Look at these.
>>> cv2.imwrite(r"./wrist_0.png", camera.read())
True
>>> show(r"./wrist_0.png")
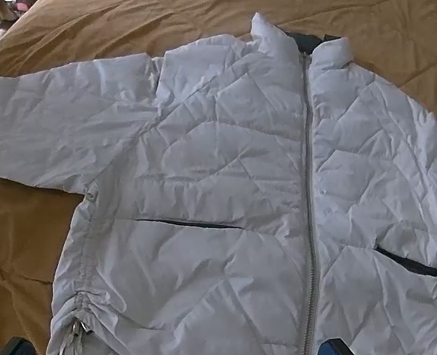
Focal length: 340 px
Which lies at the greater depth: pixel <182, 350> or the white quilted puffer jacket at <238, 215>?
The white quilted puffer jacket at <238, 215>
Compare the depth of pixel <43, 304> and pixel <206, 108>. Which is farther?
Pixel <206, 108>
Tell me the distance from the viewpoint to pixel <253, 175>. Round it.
Roughly 0.45 metres
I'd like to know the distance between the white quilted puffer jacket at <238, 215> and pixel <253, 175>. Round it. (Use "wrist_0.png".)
Roughly 0.07 metres
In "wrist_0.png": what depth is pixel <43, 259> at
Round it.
Roughly 0.37 metres
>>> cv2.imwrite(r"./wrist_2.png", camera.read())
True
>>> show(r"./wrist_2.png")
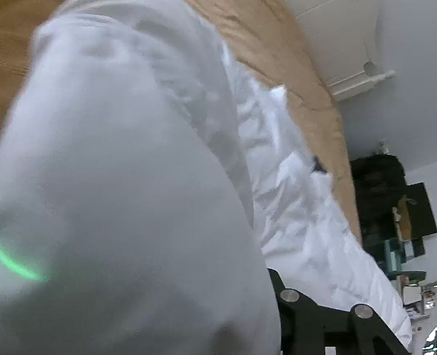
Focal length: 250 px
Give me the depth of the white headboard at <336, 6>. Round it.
Roughly 1.25 metres
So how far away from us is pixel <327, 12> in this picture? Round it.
Roughly 1.29 metres
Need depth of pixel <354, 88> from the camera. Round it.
Roughly 1.61 metres
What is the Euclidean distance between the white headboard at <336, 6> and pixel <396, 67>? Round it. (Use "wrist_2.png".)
Roughly 0.65 metres
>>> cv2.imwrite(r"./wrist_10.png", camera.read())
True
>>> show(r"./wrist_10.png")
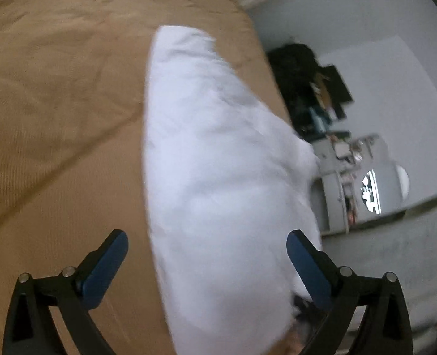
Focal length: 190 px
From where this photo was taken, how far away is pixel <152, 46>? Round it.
Roughly 0.23 metres
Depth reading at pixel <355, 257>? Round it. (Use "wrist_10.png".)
Roughly 1.45 metres
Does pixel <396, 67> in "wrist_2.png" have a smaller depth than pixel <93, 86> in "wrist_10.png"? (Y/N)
N
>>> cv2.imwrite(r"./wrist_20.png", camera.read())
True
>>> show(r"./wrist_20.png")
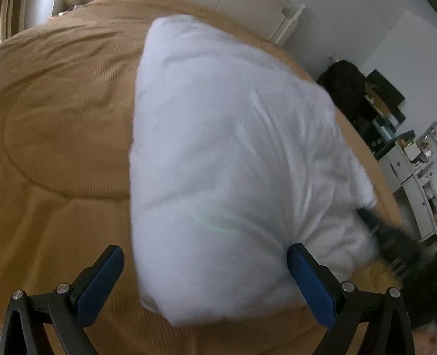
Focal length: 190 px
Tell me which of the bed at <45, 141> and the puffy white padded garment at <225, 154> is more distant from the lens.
The bed
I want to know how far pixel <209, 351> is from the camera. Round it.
Roughly 0.10 metres
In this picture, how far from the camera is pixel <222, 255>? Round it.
Roughly 0.08 metres
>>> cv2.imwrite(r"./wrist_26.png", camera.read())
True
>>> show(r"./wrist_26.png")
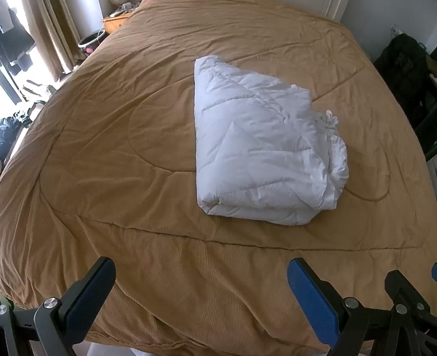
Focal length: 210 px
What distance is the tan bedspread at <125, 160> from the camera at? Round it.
Roughly 0.42 metres
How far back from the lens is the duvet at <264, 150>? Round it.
Roughly 0.33 metres
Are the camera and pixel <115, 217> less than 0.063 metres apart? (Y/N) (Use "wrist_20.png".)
N
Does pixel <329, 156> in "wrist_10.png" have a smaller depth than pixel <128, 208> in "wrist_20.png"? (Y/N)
N
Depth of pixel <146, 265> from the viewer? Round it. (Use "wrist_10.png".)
Roughly 0.16 metres
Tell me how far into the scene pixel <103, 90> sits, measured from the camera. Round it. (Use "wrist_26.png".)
Roughly 0.55 metres
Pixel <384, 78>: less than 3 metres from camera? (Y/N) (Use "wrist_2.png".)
Y
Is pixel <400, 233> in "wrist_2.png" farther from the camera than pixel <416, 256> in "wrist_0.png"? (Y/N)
Y
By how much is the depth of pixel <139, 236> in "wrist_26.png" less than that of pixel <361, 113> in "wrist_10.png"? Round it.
1.09 metres
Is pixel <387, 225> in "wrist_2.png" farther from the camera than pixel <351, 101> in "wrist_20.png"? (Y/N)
Y
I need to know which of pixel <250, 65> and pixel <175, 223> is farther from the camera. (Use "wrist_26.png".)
Pixel <250, 65>
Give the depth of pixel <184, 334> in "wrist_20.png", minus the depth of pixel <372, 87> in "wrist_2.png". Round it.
-1.46 metres
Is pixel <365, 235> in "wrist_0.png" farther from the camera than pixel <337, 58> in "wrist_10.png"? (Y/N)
N
